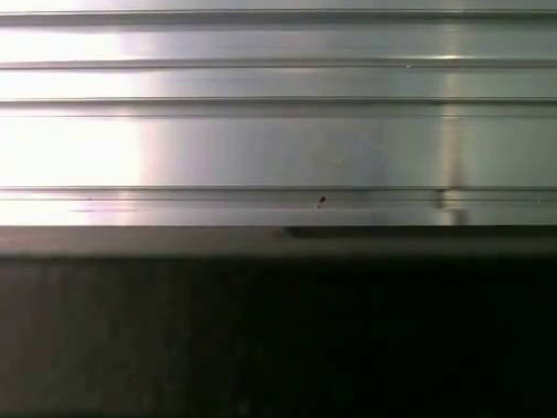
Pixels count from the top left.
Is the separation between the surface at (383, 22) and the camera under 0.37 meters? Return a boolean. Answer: true
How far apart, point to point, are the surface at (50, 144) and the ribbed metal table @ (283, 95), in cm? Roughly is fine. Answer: 11
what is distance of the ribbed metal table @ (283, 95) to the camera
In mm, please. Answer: 203
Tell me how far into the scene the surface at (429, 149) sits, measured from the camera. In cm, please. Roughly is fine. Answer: 22
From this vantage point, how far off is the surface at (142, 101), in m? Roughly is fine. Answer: 0.21
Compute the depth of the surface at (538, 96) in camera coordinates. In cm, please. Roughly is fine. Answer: 21
